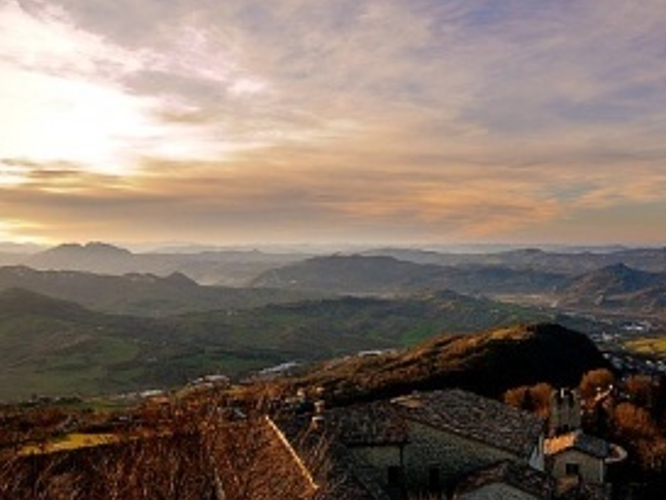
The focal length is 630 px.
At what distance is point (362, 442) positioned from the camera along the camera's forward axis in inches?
1247

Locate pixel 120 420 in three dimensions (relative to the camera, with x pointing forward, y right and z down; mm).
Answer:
(59812, -18293, 15667)

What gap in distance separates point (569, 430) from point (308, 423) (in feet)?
64.2

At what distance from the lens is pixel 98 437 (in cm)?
5140

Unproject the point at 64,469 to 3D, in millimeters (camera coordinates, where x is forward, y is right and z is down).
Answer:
(38277, -14711, 12681)

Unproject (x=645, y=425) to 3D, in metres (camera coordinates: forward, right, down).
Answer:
(55.66, 29.83, 17.10)

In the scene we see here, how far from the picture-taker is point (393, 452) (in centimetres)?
3206

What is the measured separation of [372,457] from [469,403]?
922cm

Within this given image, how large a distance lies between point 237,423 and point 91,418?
4984cm

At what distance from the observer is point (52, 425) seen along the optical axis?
60197 millimetres

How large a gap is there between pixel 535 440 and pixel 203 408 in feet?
60.8

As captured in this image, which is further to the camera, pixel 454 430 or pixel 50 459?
pixel 50 459

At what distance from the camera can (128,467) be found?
29585 millimetres

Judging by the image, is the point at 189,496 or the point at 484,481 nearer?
the point at 189,496

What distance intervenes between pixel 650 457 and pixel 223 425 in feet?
125

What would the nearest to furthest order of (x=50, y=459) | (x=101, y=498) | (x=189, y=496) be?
(x=189, y=496), (x=101, y=498), (x=50, y=459)

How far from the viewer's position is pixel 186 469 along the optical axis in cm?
2344

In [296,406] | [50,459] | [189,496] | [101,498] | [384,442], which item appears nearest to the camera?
[189,496]

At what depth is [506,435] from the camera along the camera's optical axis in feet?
108

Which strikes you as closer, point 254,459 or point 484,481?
point 254,459

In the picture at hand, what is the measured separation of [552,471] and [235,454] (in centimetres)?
2287

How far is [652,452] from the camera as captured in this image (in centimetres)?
4768

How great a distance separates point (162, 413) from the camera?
3113 cm
